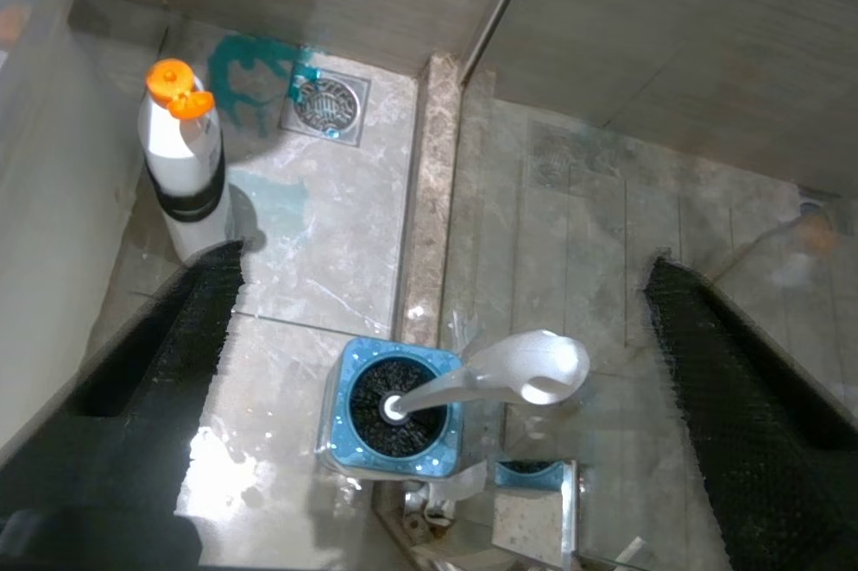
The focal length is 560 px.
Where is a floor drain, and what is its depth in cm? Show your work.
Location: (324, 107)
Edge pixels: (290, 95), (363, 113)
Span in pixels = sqrt((363 - 290)^2 + (113 - 95)^2) = 75 px
True span ≈ 9.4 cm
Depth = focal length * true span / span in pixels = 560 * 9.4 / 75 = 70.2 cm
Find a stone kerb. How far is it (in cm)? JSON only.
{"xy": [428, 181], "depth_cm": 65.2}
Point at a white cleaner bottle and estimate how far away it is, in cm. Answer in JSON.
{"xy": [182, 162], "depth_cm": 40.7}
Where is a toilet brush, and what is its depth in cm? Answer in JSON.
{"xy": [519, 374], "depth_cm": 18.9}
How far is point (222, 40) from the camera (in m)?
0.692
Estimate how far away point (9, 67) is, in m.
0.262
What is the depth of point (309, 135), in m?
0.686
